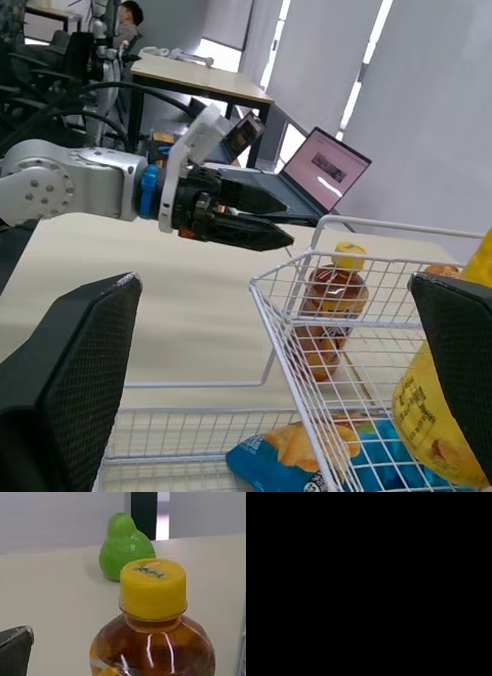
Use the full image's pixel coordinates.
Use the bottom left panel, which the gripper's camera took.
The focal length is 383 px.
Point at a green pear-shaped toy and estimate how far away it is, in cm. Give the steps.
Location: (126, 545)
Opposite edges: (99, 560), (139, 531)
Apparent size = sqrt((139 - 99)^2 + (560 - 531)^2) = 49 px
Actual size: about 6.4 cm
Depth = focal length * actual size / apparent size = 383 * 6.4 / 49 = 50.0 cm
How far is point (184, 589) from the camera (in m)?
0.168
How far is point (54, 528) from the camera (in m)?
0.748
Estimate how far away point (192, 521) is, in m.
0.838
